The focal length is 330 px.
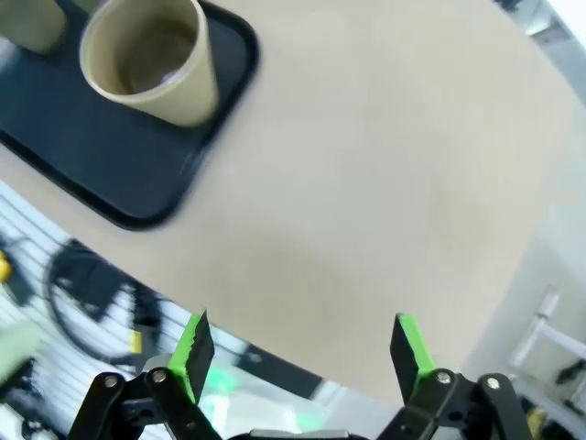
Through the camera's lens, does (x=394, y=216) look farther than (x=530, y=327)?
No

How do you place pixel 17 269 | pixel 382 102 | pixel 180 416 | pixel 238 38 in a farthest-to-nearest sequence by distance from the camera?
pixel 17 269 → pixel 382 102 → pixel 238 38 → pixel 180 416

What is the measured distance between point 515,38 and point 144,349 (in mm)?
760

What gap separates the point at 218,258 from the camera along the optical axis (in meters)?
0.357

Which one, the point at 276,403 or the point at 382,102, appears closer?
the point at 382,102

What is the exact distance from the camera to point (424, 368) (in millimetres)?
98

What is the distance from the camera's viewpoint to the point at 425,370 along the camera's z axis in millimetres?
97

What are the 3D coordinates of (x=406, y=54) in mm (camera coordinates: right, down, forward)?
(135, -216, 348)

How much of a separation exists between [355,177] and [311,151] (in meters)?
0.057

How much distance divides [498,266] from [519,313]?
1062 mm

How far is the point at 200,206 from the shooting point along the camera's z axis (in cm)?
34.7

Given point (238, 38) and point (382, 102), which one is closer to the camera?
point (238, 38)

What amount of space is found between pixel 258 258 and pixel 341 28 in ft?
0.933

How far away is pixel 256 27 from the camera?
1.063 ft

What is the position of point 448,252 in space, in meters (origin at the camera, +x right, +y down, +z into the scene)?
(0.192, 0.025, 0.387)

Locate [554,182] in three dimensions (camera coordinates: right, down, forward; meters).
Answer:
(0.400, -0.077, 0.397)

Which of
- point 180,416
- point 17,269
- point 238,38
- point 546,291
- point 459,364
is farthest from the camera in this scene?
point 546,291

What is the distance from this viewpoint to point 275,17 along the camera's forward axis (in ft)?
1.065

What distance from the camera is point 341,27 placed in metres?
0.335

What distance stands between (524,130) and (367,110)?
0.248m

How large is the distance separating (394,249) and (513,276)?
0.670 feet

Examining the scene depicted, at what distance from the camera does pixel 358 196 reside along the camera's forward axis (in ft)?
1.197

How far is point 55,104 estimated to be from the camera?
1.002 ft
